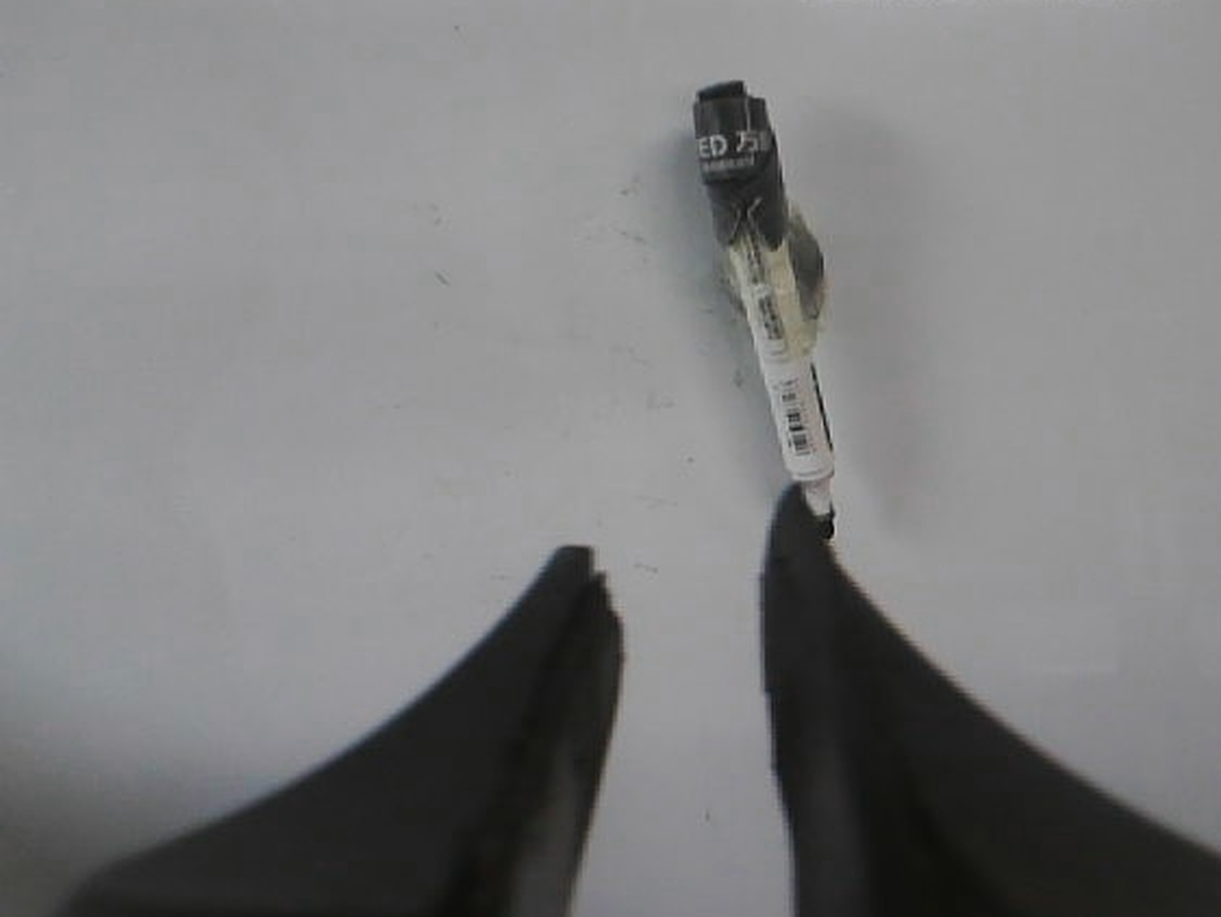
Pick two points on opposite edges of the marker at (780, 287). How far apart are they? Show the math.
Physical size ≈ 11.0 cm
Edges: (716, 84), (834, 458)
Size in pixels = √((834 − 716)² + (458 − 84)²) = 392 px
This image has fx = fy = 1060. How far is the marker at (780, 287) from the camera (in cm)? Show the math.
Distance from the camera = focal length × physical size / size in pixels = 1060 × 11.0 / 392 = 29.7 cm
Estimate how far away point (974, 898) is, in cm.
6.1
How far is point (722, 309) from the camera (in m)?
0.314
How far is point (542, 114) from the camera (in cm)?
29.6
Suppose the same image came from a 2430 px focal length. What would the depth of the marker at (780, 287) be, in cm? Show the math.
Distance from the camera = focal length × physical size / size in pixels = 2430 × 11.0 / 392 = 68.2 cm
